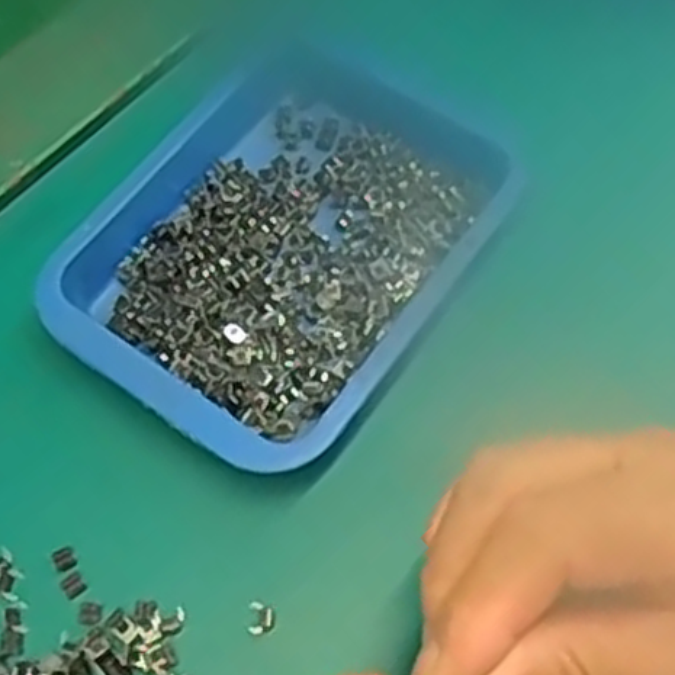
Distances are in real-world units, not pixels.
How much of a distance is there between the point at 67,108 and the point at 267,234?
0.102 metres

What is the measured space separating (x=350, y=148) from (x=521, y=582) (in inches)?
8.39

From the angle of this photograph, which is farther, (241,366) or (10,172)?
(10,172)

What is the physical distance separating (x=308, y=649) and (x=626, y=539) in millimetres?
131

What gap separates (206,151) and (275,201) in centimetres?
3.6

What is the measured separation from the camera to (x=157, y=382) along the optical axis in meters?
0.326

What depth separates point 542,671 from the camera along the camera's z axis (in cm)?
21.8

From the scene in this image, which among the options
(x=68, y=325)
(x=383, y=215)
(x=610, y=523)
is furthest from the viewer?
(x=383, y=215)

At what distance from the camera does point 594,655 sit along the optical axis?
221 mm

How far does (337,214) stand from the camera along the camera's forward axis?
37.3cm

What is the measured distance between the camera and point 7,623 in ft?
1.030

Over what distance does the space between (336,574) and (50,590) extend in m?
0.090

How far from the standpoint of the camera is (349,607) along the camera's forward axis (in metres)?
0.325

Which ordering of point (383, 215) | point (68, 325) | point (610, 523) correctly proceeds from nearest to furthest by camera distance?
point (610, 523) < point (68, 325) < point (383, 215)

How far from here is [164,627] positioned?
1.021 ft

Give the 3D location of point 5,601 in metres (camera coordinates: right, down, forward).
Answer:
(-0.104, 0.082, 0.317)

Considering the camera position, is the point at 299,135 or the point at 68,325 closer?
the point at 68,325

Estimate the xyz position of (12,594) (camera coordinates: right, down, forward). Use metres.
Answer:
(-0.102, 0.080, 0.318)

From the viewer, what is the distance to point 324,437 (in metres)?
0.316

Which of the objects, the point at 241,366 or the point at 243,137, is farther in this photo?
the point at 243,137

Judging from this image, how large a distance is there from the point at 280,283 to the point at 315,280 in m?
0.012

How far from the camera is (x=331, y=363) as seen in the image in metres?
0.345

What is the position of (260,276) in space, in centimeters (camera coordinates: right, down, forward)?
(-2.7, -2.1, 35.9)
